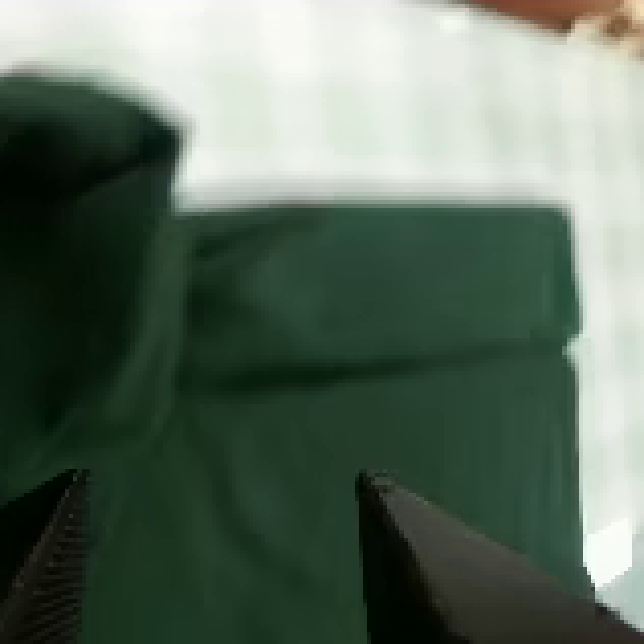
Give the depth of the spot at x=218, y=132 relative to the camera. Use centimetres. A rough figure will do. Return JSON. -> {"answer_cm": 40}
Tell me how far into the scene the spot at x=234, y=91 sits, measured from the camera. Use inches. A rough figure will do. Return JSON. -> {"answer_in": 16}
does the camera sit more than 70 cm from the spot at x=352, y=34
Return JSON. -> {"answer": false}
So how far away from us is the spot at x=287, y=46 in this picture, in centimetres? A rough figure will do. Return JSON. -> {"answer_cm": 44}
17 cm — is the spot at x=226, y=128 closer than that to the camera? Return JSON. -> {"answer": false}
